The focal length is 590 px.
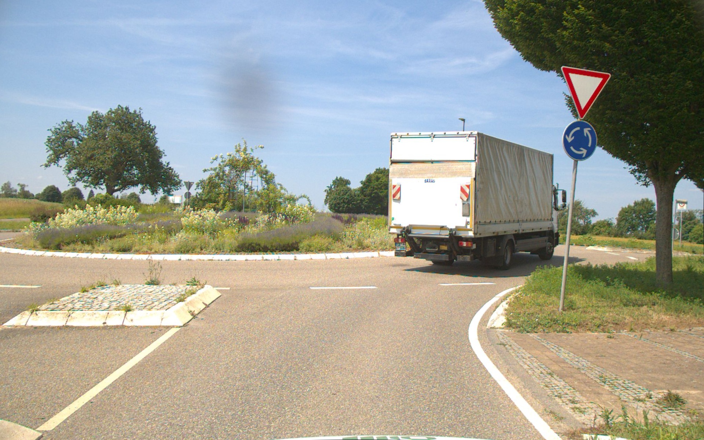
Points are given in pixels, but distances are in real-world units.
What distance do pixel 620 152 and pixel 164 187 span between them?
64.7m

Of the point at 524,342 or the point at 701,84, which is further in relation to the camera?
the point at 701,84

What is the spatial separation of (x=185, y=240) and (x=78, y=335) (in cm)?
1321

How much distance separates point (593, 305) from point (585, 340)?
2.06 metres

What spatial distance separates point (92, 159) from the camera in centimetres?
6304

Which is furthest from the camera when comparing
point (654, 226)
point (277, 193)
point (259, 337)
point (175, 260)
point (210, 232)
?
point (277, 193)

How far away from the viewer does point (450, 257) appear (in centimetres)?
1571

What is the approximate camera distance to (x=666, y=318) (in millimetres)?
9040

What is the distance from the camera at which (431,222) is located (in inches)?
603

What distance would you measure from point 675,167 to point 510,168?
621 centimetres

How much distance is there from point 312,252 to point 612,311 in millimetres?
11668

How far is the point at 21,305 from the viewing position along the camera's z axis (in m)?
9.65

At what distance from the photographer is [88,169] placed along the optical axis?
72.7 m

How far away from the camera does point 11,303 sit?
9.76 meters

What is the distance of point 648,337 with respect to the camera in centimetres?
792

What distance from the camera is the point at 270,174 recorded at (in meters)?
28.5

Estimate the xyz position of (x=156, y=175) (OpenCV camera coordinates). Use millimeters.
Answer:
(-23201, -4552, 68277)

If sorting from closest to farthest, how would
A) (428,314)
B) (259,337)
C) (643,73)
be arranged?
(259,337), (428,314), (643,73)

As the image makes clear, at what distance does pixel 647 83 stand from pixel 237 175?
2297 cm

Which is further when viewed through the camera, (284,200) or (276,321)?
(284,200)

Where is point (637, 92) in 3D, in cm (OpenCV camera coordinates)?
(467, -197, 990)

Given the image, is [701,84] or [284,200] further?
[284,200]

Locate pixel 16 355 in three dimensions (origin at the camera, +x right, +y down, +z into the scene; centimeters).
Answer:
(-366, 142, 635)
